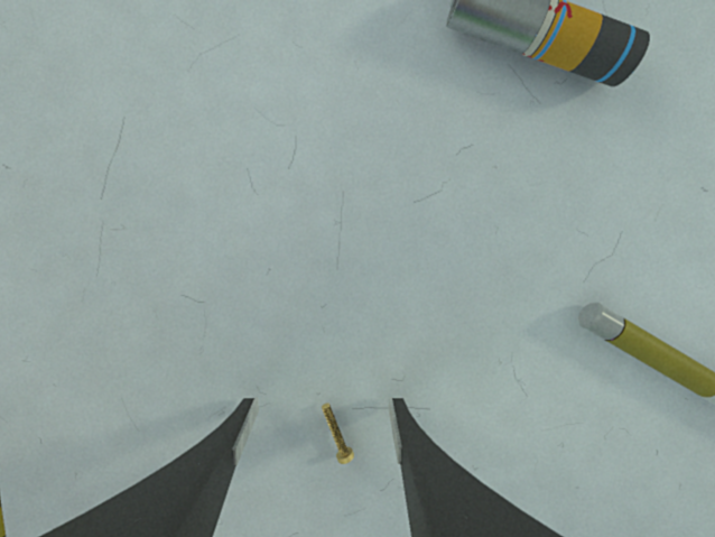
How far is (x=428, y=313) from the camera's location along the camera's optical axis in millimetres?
161

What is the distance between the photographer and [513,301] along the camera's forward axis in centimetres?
16.0

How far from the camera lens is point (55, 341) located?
160 millimetres

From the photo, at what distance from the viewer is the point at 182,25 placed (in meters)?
0.141

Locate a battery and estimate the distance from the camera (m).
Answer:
(556, 35), 0.127 m

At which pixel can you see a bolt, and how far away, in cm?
(337, 436), 16.3 cm

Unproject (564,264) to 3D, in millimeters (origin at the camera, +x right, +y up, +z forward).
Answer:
(85, 2, 158)

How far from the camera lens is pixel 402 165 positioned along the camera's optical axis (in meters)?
0.150

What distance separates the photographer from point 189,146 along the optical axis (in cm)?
14.8

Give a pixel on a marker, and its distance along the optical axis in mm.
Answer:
[649, 350], 152 mm

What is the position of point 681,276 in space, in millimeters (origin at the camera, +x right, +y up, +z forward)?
(134, -3, 159)

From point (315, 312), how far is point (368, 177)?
0.059m

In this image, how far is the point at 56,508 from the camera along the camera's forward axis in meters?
0.174

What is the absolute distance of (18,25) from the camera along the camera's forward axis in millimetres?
140

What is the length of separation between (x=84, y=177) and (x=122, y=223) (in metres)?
0.022

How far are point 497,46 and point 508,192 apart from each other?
0.054 meters

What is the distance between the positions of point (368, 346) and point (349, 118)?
9.2cm
